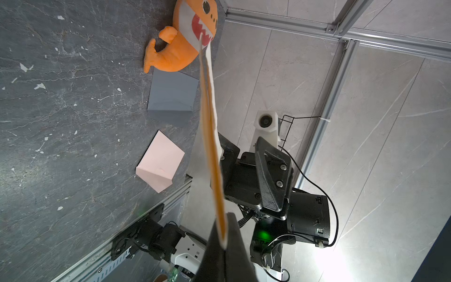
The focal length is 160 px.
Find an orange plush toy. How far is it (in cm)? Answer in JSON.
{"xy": [195, 18], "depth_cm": 34.9}
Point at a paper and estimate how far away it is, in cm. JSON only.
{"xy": [157, 166], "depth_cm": 51.1}
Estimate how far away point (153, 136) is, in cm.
45.6
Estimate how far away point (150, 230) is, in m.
0.50
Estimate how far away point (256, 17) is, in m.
0.64
